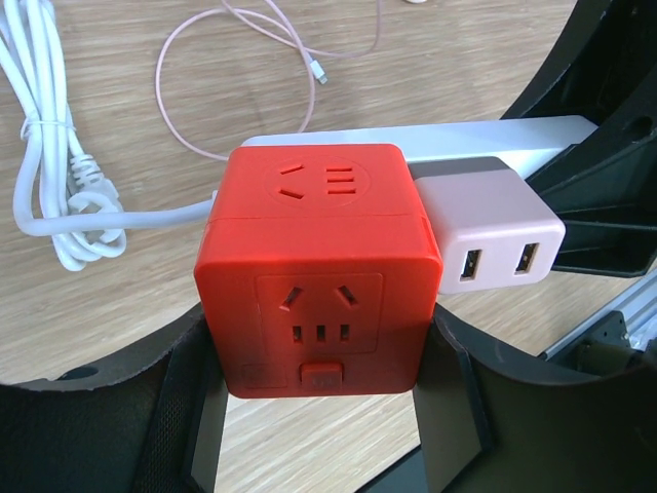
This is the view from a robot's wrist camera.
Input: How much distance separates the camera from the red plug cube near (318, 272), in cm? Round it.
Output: Depth: 9 cm.
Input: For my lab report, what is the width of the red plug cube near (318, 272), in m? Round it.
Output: Close to 0.06 m.
